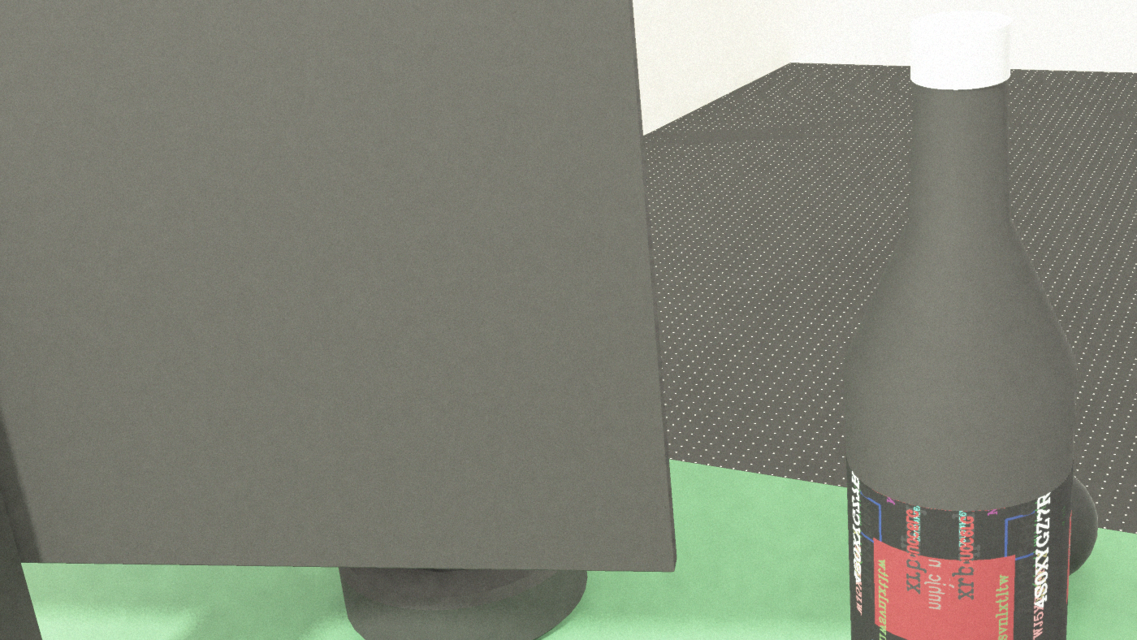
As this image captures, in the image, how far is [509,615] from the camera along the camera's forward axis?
0.69m

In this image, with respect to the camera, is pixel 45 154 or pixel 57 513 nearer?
pixel 45 154

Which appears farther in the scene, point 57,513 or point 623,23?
point 57,513

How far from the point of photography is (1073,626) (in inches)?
26.73

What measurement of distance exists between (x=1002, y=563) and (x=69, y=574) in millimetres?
508

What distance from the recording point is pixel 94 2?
47.3 cm

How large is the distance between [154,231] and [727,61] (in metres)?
4.61

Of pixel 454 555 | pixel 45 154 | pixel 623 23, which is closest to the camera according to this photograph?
pixel 623 23

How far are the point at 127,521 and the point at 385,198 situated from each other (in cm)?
16.7

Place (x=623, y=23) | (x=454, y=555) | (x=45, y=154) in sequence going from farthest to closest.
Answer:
(x=454, y=555)
(x=45, y=154)
(x=623, y=23)

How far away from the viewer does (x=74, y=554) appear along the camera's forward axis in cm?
56.4

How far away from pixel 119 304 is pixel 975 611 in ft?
1.00

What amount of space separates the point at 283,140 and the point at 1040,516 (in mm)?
274

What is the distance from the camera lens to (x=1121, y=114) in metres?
4.42

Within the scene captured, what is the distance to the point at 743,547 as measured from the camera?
0.76 metres

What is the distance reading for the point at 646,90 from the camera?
465.3cm

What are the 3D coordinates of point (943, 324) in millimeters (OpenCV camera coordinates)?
(118, 1, 481)

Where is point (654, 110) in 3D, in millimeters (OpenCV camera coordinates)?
(267, -647, 4710)

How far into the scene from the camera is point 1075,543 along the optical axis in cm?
68.2

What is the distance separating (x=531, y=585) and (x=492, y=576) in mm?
19

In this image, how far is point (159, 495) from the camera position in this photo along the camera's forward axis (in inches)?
21.49

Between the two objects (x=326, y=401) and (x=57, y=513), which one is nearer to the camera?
(x=326, y=401)

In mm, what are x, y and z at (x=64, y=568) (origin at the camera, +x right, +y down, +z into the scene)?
(-267, 132, 808)
